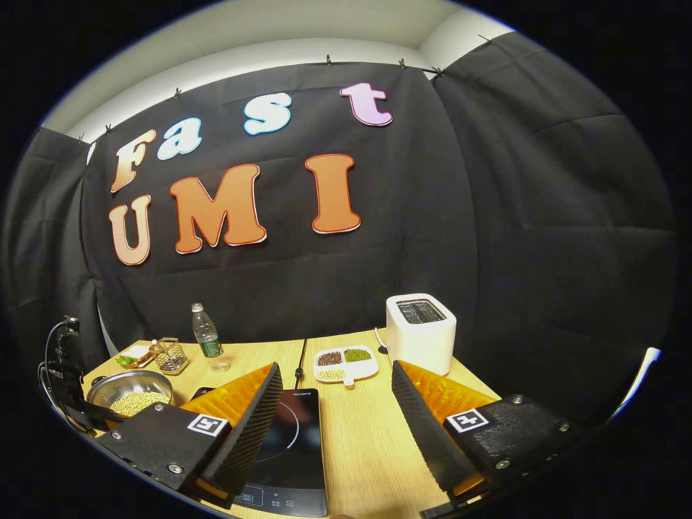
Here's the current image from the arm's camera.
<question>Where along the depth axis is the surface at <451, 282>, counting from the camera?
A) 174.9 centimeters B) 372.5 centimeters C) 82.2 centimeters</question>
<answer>C) 82.2 centimeters</answer>
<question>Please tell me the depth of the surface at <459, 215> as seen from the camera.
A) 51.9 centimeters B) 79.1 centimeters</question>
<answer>B) 79.1 centimeters</answer>
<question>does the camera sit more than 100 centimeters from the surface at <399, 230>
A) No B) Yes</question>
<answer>A) No</answer>
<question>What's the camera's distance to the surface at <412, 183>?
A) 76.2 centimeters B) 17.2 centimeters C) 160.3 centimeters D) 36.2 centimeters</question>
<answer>A) 76.2 centimeters</answer>
